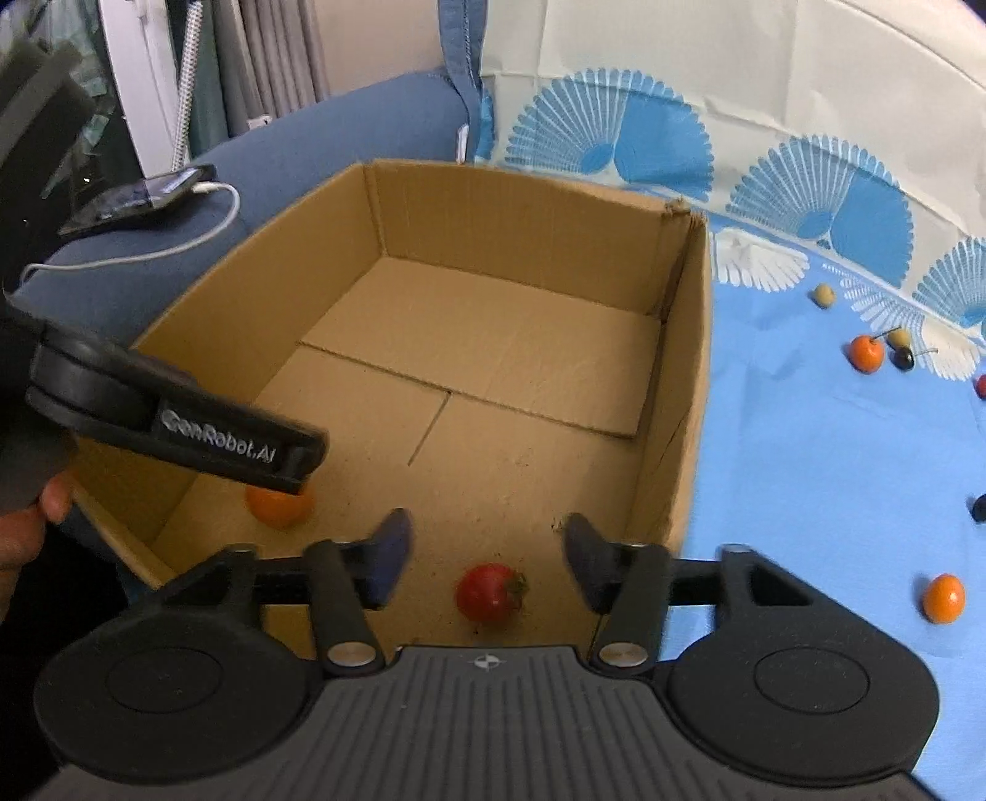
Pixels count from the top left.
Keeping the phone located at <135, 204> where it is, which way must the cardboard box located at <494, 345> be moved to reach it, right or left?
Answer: left
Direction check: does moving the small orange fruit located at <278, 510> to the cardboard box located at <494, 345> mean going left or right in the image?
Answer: right
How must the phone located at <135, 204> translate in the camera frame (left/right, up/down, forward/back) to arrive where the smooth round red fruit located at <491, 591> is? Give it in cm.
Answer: 27.4 centimeters to the right / 24.2 centimeters down / 5.2 centimeters back
